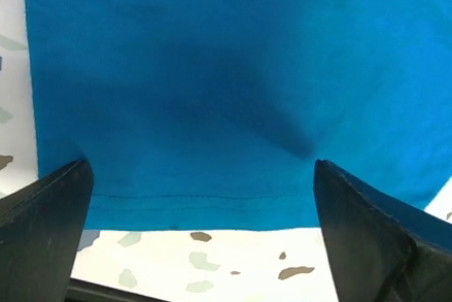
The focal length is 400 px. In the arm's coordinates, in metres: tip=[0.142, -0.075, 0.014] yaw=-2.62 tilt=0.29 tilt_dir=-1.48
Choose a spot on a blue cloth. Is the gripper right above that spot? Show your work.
Blue cloth: at (247, 17)
Going straight down, the gripper lands at: (198, 153)
Error right in the picture ~ 0.017 m
Error up in the picture ~ 0.055 m
Picture right, in the arm's axes = (cos(yaw), sin(yaw)) = (cos(-2.62), sin(-2.62)) = (-0.867, -0.498)
Picture up, in the arm's axes = (-sin(yaw), cos(yaw)) = (0.498, -0.867)
Move = error right * picture right + error up * picture up = 0.017 * (-0.867, -0.498) + 0.055 * (0.498, -0.867) = (0.013, -0.056) m
New position = tip + move = (0.142, -0.075) + (0.013, -0.056) = (0.155, -0.131) m
Distance to move = sqrt(0.013**2 + (-0.056)**2) = 0.057 m
Lined up (within 0.02 m)? 0.057 >= 0.02, so no
